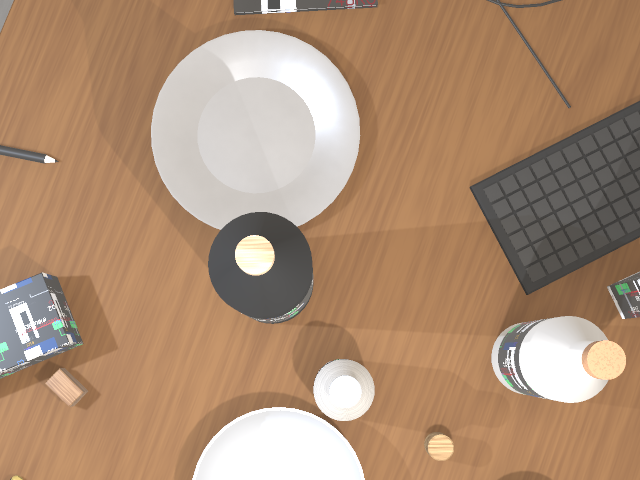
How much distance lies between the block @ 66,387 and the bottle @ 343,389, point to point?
approx. 0.304m
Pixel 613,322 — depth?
approx. 1.093m
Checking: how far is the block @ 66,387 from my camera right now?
approx. 1.060m
